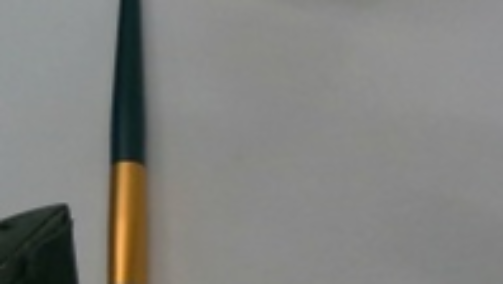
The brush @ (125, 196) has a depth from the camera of 203 mm.
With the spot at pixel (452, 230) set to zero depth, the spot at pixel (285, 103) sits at 32 mm.
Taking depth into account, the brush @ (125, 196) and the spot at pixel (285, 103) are 69 mm apart.
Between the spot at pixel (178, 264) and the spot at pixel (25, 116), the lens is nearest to the spot at pixel (178, 264).
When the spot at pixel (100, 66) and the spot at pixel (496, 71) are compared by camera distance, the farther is the spot at pixel (100, 66).
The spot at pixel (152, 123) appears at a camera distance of 227 mm.
